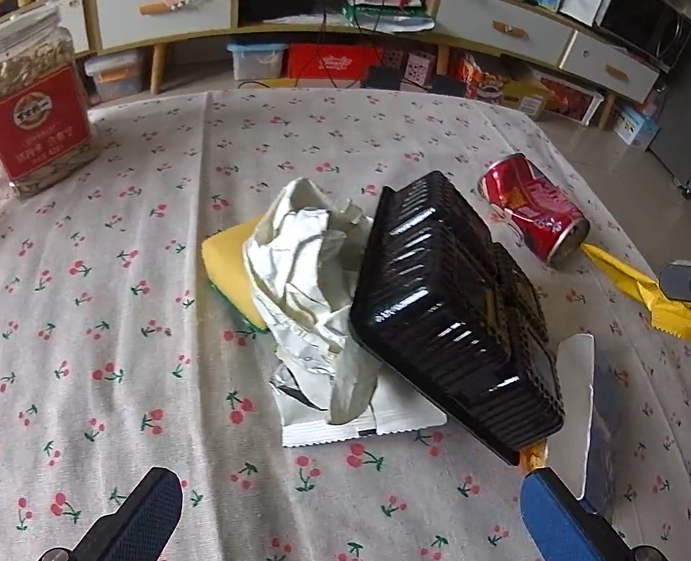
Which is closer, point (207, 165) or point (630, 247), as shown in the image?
point (207, 165)

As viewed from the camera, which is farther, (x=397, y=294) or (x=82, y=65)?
(x=82, y=65)

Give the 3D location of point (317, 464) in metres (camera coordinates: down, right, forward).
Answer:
(0.086, -0.013, 0.175)

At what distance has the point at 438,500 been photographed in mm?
169

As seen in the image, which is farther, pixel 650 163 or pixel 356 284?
pixel 650 163

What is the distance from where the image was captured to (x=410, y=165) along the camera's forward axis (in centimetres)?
33.3

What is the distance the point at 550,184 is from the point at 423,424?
0.238 metres

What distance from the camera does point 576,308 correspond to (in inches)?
10.34

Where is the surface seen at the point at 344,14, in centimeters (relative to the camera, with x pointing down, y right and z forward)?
(-77.0, -0.8, 97.7)

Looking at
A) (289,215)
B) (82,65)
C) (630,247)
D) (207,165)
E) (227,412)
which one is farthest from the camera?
(82,65)

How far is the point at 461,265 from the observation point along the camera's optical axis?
0.470ft

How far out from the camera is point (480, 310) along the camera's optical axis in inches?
5.31

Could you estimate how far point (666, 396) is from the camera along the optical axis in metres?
0.224

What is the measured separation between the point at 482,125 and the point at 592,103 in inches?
53.64

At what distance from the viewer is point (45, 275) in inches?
8.63

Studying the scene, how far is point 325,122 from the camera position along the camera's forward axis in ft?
1.190

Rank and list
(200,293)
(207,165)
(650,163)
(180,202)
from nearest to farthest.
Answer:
1. (200,293)
2. (180,202)
3. (207,165)
4. (650,163)

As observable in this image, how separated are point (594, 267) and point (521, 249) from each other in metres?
0.073

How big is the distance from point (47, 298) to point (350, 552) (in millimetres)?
233

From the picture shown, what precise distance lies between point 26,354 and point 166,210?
0.134 metres

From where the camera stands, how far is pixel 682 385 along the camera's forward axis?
23.7 centimetres

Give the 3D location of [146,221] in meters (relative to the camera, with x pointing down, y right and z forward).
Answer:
(-0.045, -0.136, 0.254)

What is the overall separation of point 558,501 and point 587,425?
0.307 ft
